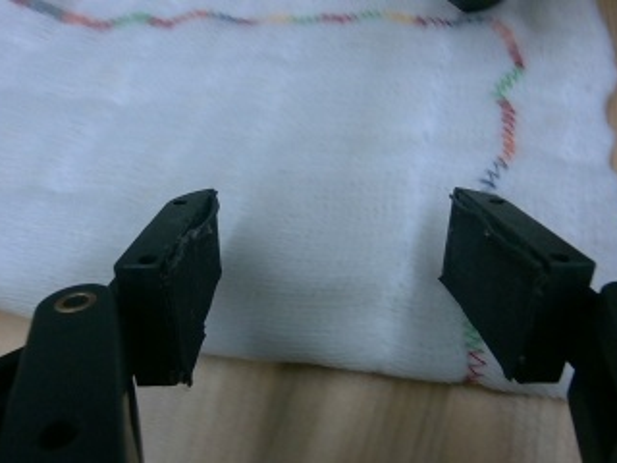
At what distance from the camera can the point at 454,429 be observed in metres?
0.10

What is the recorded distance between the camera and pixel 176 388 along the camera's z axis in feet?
0.37

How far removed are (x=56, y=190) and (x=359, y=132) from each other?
0.10 m

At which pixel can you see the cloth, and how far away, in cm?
[284,116], 14.7 cm

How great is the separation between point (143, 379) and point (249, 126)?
0.10 meters

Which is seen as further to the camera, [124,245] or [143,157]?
[143,157]

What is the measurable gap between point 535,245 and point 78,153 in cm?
14.3

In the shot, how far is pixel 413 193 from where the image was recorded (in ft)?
0.43

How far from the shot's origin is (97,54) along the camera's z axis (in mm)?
163

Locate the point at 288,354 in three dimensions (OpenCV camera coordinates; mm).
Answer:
(-5, 33, 114)

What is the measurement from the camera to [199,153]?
14.3 centimetres

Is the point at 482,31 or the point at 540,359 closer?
the point at 540,359

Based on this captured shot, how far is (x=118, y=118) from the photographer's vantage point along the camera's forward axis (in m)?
0.15

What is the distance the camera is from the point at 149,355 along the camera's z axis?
0.07 m

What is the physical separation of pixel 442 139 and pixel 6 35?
177mm

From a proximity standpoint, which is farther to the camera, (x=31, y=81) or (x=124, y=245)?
(x=31, y=81)

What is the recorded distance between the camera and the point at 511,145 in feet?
0.45

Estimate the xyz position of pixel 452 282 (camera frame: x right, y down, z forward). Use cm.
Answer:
(3.5, 1.2, 10.1)
